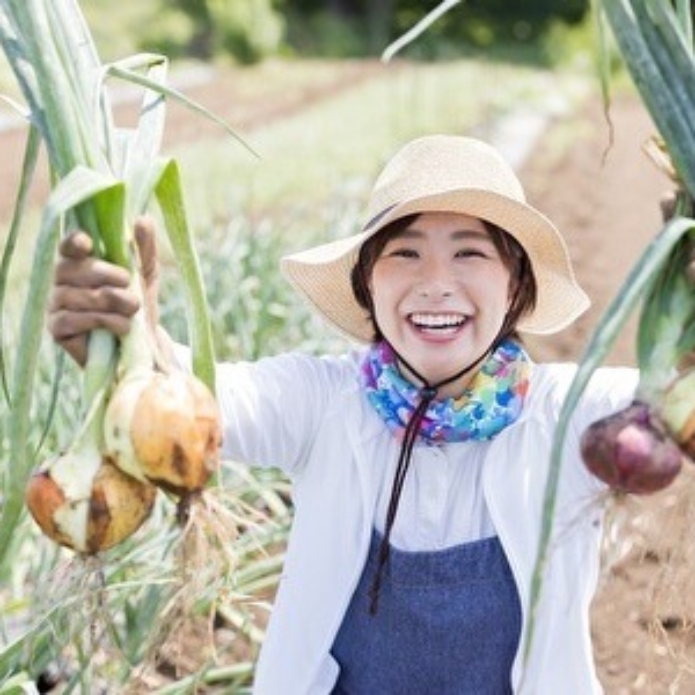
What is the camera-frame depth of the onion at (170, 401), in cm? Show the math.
Edge pixels: (144, 310), (144, 482)
Real size parallel to the image plane ≈ 14.2 cm
Size in pixels = 482 - 310 = 172 px
Focal length ≈ 1460 px
Distance = focal length * real size / size in pixels = 1460 * 14.2 / 172 = 120.5 cm
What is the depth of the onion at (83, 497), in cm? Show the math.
Edge pixels: (35, 473), (134, 532)
Real size parallel to the image plane ≈ 9.6 cm
Size in pixels = sqrt((134 - 35)^2 + (532 - 473)^2) = 115 px
Distance = focal length * real size / size in pixels = 1460 * 9.6 / 115 = 121.9 cm
